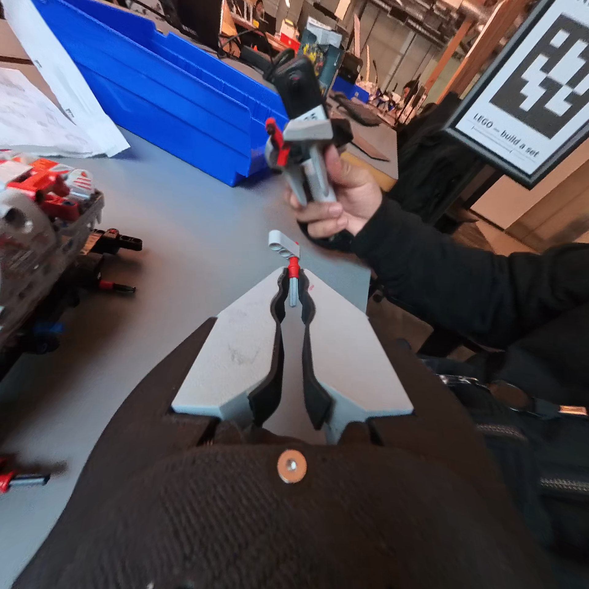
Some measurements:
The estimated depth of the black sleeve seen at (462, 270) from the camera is 33.1 centimeters.
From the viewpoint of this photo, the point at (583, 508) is 16.4 centimeters away.
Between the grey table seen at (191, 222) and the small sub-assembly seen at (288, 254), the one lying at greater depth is the grey table.
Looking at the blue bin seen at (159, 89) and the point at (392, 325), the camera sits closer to the blue bin seen at (159, 89).
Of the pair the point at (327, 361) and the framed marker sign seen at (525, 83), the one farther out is the framed marker sign seen at (525, 83).
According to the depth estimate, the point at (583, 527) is 15.8 centimeters from the camera.
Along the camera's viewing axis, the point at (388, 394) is 6.8 centimeters out.
